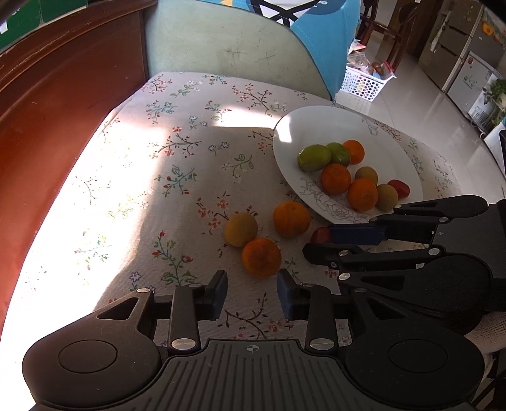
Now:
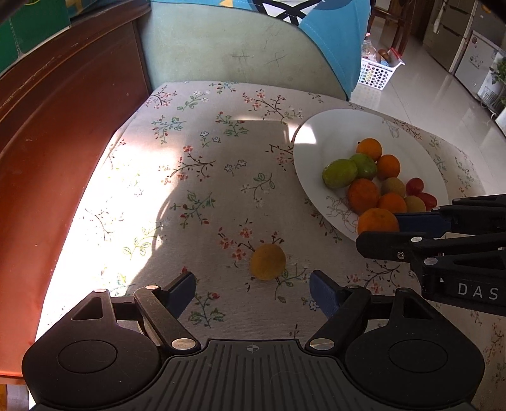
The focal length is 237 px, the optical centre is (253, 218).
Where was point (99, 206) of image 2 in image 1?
[89, 174]
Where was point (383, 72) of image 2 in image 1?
[374, 84]
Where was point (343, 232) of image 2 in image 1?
[315, 209]
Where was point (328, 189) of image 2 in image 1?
[302, 172]
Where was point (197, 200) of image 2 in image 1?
[180, 174]
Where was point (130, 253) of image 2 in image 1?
[113, 217]
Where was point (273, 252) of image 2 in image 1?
[246, 220]
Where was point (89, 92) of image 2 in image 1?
[93, 70]
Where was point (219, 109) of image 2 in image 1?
[209, 98]
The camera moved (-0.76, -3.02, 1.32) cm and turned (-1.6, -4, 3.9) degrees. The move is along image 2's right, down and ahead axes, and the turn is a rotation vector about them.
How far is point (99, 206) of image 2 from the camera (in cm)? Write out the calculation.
Same point in image 1: (89, 174)
Lens distortion: too large to triangulate
Depth by eye ≈ 21.2 cm
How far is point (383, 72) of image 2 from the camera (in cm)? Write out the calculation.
Same point in image 1: (374, 84)
Lens distortion: too large to triangulate
Depth by eye ≈ 88.7 cm
